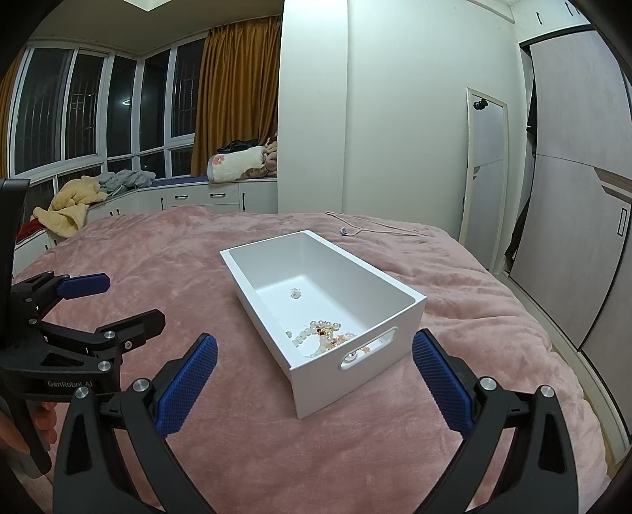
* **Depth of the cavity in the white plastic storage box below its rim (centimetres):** 9.6 centimeters
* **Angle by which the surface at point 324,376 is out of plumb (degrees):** 2 deg
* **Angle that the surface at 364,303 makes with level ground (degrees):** 86 deg
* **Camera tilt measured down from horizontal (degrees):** 25 deg
